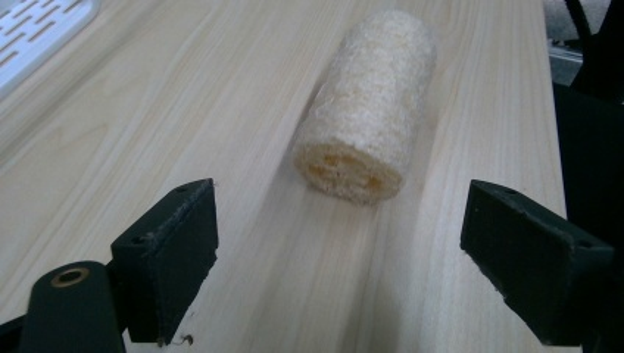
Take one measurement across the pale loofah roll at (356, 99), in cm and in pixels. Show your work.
True span ≈ 4.3 cm
Opposite edges: (320, 87), (418, 120)
Span in the image = √((418 − 320)² + (120 − 87)²) = 103 px
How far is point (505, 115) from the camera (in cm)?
18.3
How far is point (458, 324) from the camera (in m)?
0.128
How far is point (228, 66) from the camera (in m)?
0.196
